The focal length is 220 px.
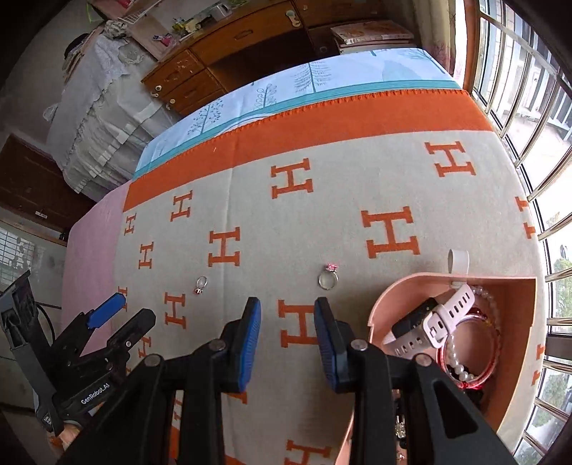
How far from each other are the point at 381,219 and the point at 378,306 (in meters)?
0.088

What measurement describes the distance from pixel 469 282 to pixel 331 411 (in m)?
0.155

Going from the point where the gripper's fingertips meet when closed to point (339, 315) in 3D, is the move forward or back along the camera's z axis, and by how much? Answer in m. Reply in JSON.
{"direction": "forward", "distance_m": 0.046}

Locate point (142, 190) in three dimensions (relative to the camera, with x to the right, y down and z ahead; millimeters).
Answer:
(-297, -115, 370)

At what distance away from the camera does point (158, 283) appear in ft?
0.911

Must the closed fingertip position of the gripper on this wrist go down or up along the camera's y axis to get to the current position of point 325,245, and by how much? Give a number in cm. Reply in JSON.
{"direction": "up", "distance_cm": 3.8}

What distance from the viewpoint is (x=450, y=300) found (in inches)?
3.96

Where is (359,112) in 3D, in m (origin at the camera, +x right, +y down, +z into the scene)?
(0.087, -0.161, 0.216)

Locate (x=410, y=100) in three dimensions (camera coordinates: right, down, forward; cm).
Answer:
(15.4, -18.1, 19.3)

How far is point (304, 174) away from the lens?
224 mm

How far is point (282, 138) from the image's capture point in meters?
0.250

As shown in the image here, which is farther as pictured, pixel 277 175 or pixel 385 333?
pixel 277 175

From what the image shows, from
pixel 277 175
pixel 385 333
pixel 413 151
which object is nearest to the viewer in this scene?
pixel 385 333

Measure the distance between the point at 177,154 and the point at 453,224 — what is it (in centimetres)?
42.9

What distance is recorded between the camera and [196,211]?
10.89 inches

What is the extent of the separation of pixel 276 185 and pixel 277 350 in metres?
0.170

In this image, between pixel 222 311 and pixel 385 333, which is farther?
pixel 222 311

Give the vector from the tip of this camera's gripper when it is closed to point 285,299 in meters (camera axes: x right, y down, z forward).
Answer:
(-0.002, 0.012, 0.068)

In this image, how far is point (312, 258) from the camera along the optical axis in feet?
0.648

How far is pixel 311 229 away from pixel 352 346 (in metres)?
0.140

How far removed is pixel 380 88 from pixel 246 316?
30.6 centimetres

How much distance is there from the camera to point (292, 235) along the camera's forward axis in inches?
8.30

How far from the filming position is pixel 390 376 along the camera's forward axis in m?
0.063

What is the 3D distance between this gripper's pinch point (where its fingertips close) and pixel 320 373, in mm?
89

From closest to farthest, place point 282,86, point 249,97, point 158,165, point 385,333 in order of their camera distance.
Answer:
point 385,333 → point 282,86 → point 249,97 → point 158,165

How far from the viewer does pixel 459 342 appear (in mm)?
123

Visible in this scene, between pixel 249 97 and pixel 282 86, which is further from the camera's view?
pixel 249 97
